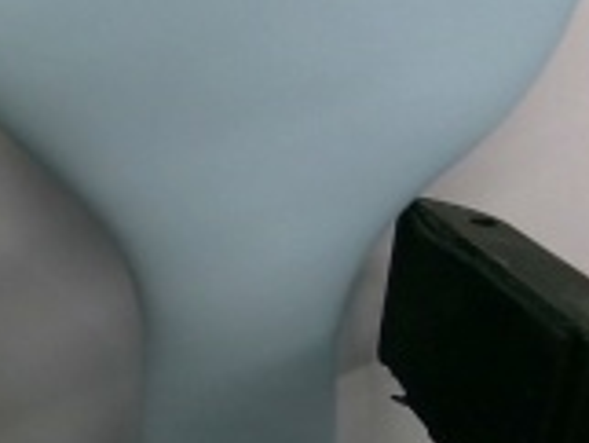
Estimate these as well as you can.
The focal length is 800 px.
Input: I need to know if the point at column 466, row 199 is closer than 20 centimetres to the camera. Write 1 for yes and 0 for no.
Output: 1
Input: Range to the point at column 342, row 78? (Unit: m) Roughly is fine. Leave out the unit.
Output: 0.08
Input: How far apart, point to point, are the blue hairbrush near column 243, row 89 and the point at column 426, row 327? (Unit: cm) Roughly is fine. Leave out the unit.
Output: 3
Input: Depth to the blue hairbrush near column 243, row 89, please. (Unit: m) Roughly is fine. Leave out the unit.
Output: 0.07
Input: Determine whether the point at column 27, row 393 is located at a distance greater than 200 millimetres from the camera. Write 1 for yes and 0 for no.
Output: 0
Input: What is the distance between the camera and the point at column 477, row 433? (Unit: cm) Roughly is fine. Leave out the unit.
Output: 8
